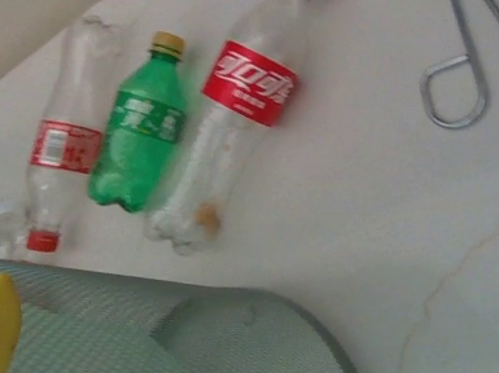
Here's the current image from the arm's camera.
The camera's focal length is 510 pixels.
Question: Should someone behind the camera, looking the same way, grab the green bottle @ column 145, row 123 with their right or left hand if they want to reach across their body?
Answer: right

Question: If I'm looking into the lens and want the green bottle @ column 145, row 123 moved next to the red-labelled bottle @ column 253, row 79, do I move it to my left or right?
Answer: left

